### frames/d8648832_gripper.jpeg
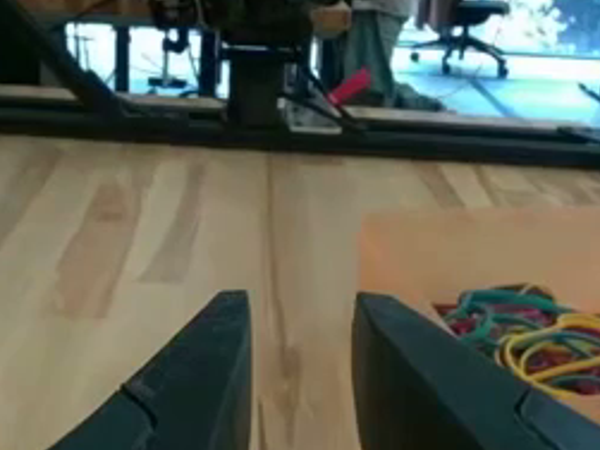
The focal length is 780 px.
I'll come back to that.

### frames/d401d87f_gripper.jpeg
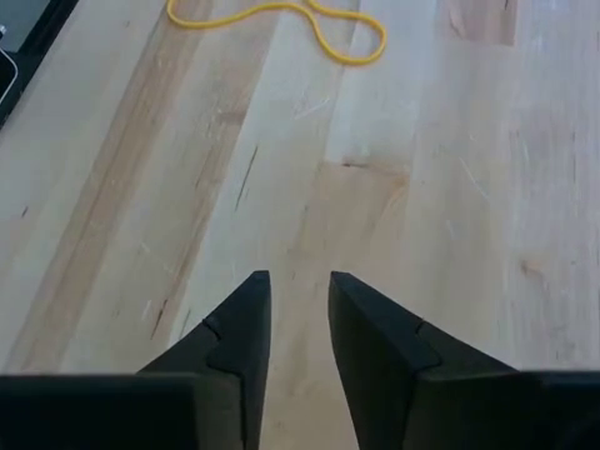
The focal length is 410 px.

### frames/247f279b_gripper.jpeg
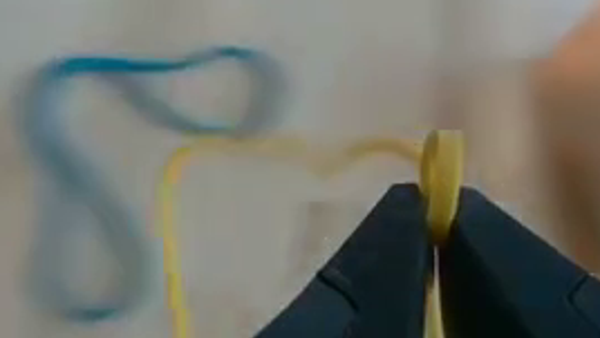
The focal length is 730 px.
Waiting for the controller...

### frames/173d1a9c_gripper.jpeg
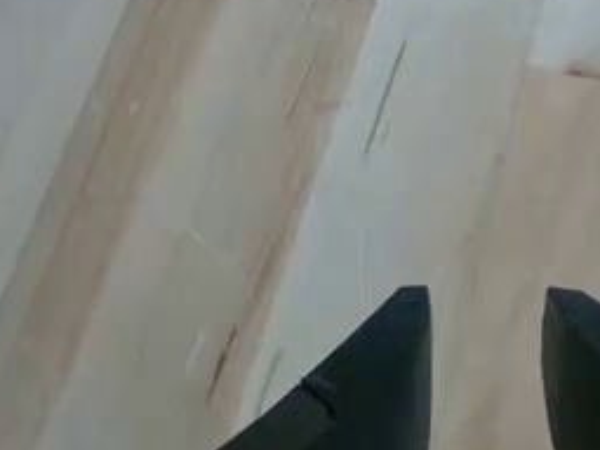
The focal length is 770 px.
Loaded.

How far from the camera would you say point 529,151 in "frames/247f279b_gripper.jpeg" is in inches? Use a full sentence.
In camera coordinates, point 529,151 in "frames/247f279b_gripper.jpeg" has a depth of 12.2 inches.
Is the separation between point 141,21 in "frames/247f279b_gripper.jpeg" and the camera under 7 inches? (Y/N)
N
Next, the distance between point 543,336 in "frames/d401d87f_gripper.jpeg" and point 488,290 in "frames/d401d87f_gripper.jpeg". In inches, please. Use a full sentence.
Point 488,290 in "frames/d401d87f_gripper.jpeg" lies at a distance from point 543,336 in "frames/d401d87f_gripper.jpeg" of about 1.0 inches.
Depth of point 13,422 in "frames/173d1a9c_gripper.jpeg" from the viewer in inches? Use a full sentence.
By my estimate, point 13,422 in "frames/173d1a9c_gripper.jpeg" is 7.8 inches from the camera.
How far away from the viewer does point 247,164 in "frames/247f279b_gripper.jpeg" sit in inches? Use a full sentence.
The scene depth at point 247,164 in "frames/247f279b_gripper.jpeg" is 9.9 inches.
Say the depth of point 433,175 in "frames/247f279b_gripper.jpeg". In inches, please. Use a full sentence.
The depth of point 433,175 in "frames/247f279b_gripper.jpeg" is 4.0 inches.
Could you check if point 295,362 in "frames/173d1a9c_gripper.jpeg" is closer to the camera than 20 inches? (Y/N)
Y
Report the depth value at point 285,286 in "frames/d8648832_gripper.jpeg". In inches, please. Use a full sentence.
In camera coordinates, point 285,286 in "frames/d8648832_gripper.jpeg" has a depth of 19.9 inches.
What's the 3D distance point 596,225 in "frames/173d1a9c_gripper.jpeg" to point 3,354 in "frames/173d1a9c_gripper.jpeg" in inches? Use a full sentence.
The distance from point 596,225 in "frames/173d1a9c_gripper.jpeg" to point 3,354 in "frames/173d1a9c_gripper.jpeg" is 5.9 inches.
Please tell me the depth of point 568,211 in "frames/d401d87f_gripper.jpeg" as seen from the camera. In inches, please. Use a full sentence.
The distance between the lens and point 568,211 in "frames/d401d87f_gripper.jpeg" is 7.5 inches.
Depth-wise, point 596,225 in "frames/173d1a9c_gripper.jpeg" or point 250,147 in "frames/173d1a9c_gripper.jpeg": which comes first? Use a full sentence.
Of the two, point 596,225 in "frames/173d1a9c_gripper.jpeg" and point 250,147 in "frames/173d1a9c_gripper.jpeg", the one nearest the camera is point 596,225 in "frames/173d1a9c_gripper.jpeg".
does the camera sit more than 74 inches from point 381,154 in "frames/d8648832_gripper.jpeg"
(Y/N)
N
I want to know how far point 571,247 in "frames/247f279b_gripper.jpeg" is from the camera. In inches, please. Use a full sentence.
The scene depth at point 571,247 in "frames/247f279b_gripper.jpeg" is 11.6 inches.
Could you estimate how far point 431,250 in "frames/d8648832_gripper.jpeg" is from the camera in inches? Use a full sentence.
The scene depth at point 431,250 in "frames/d8648832_gripper.jpeg" is 18.5 inches.
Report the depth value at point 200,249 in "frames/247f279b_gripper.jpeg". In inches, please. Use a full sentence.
The z-distance from the camera to point 200,249 in "frames/247f279b_gripper.jpeg" is 9.3 inches.
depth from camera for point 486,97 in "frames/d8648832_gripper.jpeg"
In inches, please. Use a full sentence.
The z-distance from the camera to point 486,97 in "frames/d8648832_gripper.jpeg" is 147.7 inches.
